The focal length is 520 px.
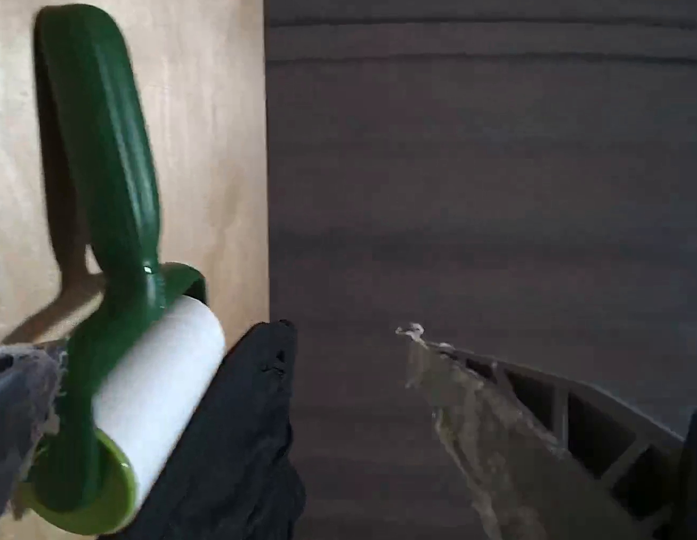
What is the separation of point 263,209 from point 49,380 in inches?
18.25

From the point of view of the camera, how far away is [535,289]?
4.320 feet

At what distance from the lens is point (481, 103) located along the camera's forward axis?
1.15m

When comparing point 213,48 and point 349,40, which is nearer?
point 213,48

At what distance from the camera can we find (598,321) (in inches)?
52.80

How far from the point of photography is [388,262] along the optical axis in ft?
4.26

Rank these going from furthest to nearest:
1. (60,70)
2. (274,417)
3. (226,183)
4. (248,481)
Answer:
(274,417)
(248,481)
(226,183)
(60,70)

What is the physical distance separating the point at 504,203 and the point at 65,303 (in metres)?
1.18

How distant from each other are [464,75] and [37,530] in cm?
115.6

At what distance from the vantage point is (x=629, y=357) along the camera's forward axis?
4.494 feet

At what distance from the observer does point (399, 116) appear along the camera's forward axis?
1.16 m

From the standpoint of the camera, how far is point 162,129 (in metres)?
0.26

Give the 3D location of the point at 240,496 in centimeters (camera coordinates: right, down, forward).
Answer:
(-8.6, 19.2, 43.4)

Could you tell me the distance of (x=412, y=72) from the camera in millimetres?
1125

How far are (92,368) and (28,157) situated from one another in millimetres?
68

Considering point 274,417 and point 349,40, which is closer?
point 274,417

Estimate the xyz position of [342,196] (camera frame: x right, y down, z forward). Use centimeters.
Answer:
(-0.6, -17.0, 124.0)
